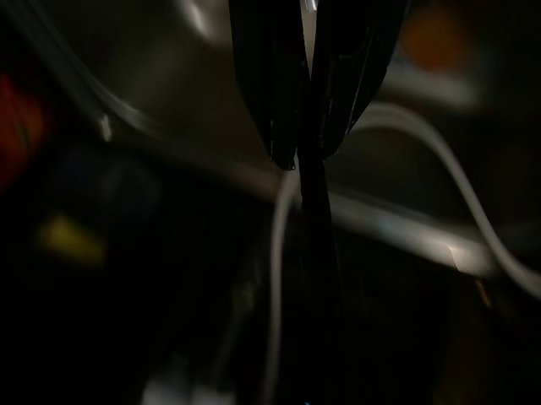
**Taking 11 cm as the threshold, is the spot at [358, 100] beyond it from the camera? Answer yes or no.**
No

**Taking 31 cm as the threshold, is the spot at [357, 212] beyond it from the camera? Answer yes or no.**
Yes

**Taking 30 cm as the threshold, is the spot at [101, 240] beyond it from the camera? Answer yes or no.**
Yes

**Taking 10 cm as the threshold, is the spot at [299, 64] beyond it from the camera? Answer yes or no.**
No

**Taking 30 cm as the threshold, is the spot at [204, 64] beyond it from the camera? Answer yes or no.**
Yes

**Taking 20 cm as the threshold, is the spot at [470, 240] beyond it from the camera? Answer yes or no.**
Yes

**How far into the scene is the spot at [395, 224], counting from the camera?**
39.1 cm

